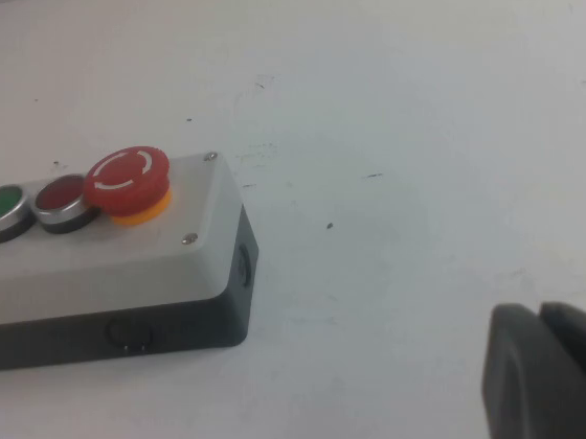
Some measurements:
Query: Pixel (448, 250) is how far from the camera? Answer in a sentence.
Result: It's about 31.2 centimetres away.
Query: Compare the depth of pixel (477, 121) and pixel (117, 237); which is closer to the camera? Tell me briefly.
Result: Pixel (117, 237), by the look of it.
Query: Tell me the distance from the viewpoint to pixel (13, 68). Answer in a sentence.
Result: Its depth is about 62.4 centimetres.
